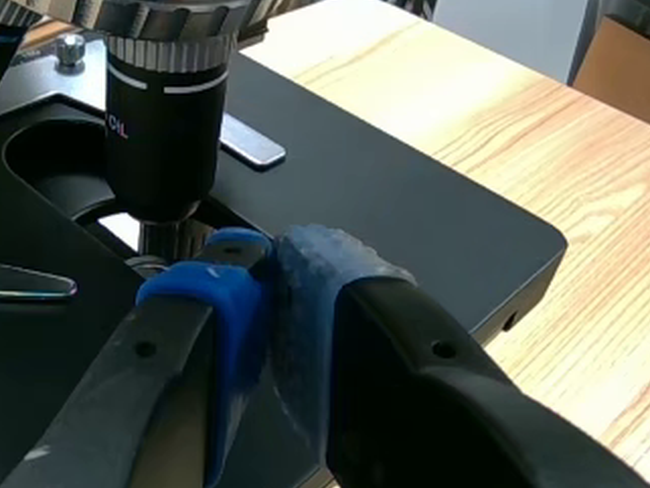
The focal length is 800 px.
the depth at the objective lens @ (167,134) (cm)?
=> 14.4 centimetres
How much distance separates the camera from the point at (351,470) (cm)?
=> 10.9 centimetres
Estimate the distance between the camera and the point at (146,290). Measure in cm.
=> 10.6 centimetres
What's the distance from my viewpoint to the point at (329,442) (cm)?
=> 11.5 centimetres
